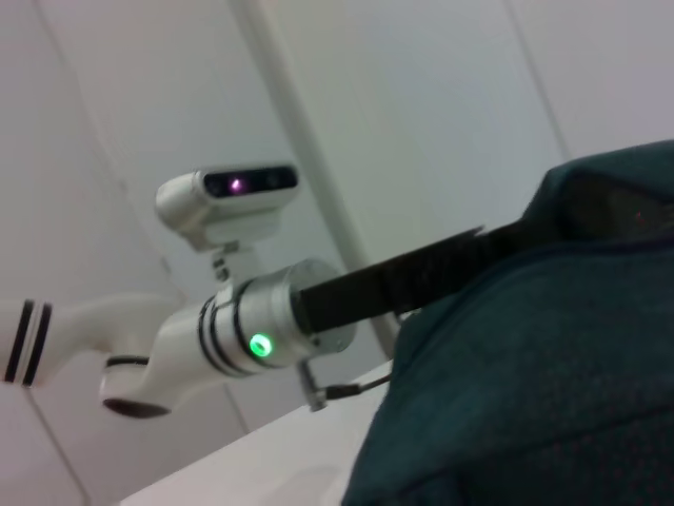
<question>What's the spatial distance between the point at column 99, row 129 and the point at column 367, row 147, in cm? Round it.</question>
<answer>53 centimetres</answer>
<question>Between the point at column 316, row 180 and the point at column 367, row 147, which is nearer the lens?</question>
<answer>the point at column 367, row 147</answer>
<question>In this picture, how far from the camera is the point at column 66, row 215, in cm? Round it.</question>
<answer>119 centimetres</answer>
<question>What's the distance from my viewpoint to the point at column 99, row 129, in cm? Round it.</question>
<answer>119 centimetres</answer>
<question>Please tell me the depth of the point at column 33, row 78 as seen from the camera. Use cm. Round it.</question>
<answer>118 centimetres</answer>
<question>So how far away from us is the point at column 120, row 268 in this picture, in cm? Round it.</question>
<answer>120 centimetres</answer>
